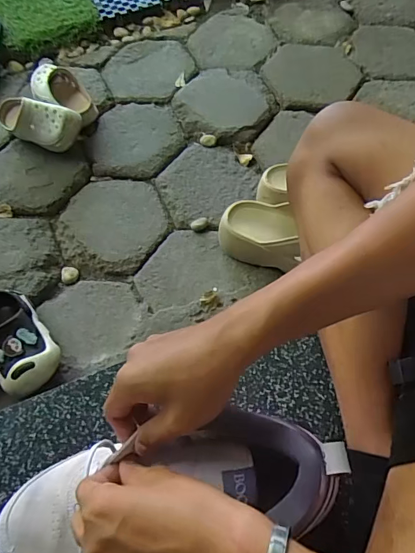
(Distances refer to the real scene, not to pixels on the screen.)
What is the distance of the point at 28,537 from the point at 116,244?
459 mm

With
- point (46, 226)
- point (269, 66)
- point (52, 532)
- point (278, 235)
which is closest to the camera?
point (52, 532)

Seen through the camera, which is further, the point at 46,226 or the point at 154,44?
the point at 154,44

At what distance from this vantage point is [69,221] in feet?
2.50

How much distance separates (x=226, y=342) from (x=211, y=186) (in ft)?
1.71

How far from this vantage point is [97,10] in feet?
3.28

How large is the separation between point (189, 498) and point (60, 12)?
43.21 inches

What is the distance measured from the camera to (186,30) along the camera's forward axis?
0.99m

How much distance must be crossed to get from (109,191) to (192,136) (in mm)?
205

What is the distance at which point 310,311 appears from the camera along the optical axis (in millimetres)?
319

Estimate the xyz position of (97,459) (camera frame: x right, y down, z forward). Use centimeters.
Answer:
(-9.5, 15.8, 37.6)

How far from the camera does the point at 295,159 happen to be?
1.543 ft

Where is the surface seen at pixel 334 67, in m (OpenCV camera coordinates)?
(0.273, -0.448, 0.908)

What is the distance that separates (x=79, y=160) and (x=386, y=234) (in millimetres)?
656

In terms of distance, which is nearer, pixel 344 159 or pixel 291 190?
pixel 344 159

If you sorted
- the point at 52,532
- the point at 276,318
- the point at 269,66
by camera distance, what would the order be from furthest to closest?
1. the point at 269,66
2. the point at 52,532
3. the point at 276,318

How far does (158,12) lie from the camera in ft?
3.32

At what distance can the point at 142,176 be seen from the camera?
31.84 inches

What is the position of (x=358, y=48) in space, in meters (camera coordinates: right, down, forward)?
(0.331, -0.498, 0.924)

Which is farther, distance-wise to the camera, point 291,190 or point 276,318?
point 291,190

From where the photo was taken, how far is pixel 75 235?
747 millimetres

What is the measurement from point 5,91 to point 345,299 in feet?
2.96

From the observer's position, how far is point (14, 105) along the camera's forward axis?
810mm
